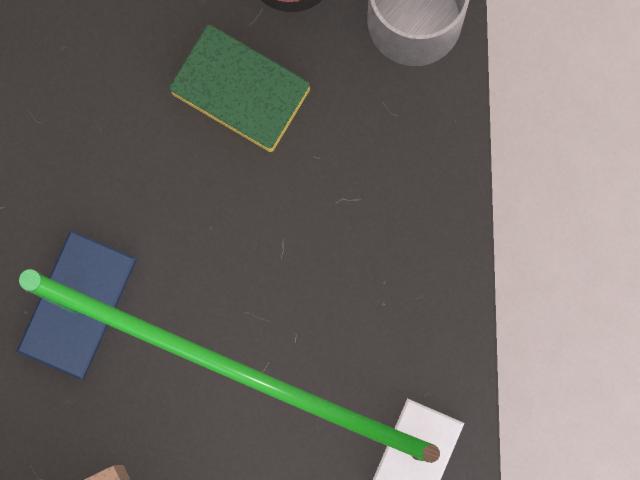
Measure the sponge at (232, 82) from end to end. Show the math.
Real size ≈ 10.0 cm
Opposite edges: (188, 57), (292, 118)
Size in pixels = √((292 − 188)² + (118 − 57)²) = 121 px
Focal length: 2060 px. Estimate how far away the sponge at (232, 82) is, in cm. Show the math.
Depth = focal length × real size ÷ size in pixels = 2060 × 10.0 ÷ 121 = 170.2 cm
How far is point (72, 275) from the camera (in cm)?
168.5
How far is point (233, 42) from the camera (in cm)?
169.3
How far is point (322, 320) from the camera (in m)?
1.694
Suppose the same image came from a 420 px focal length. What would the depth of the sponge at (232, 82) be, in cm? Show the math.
Depth = focal length × real size ÷ size in pixels = 420 × 10.0 ÷ 121 = 34.7 cm
